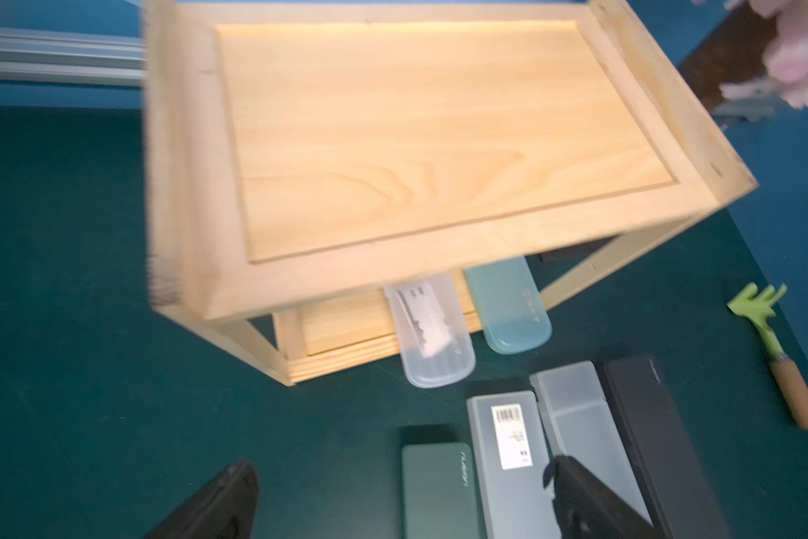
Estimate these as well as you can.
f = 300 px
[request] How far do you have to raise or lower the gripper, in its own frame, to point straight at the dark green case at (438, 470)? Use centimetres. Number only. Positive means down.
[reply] +19.1
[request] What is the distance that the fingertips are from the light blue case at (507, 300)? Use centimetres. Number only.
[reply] 26.4
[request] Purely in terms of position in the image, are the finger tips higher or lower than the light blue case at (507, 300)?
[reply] lower
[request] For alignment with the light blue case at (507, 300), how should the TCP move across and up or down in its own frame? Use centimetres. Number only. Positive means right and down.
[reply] (+11.1, +7.8)
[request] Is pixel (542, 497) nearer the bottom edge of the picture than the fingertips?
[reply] yes
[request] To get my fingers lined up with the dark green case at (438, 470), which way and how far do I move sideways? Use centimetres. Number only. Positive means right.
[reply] +3.0
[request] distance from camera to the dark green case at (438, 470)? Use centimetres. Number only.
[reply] 28.7
